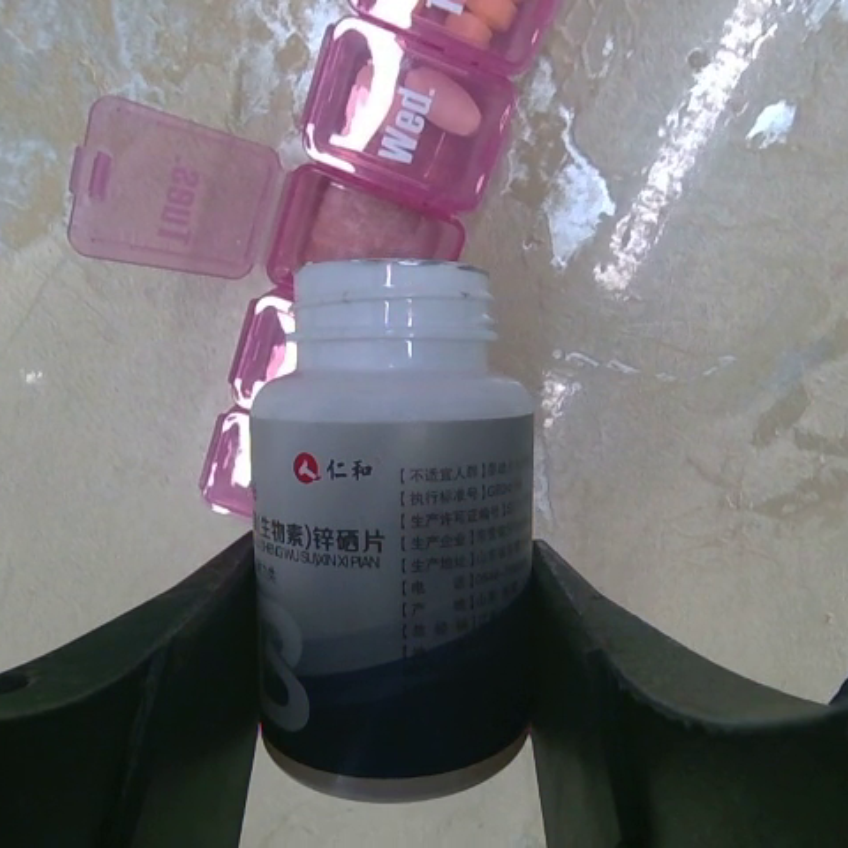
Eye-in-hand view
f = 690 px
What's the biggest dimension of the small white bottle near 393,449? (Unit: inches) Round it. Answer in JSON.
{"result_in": 3}
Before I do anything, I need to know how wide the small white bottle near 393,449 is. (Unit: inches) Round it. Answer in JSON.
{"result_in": 2}
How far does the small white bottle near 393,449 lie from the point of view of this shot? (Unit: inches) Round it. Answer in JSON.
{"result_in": 4}
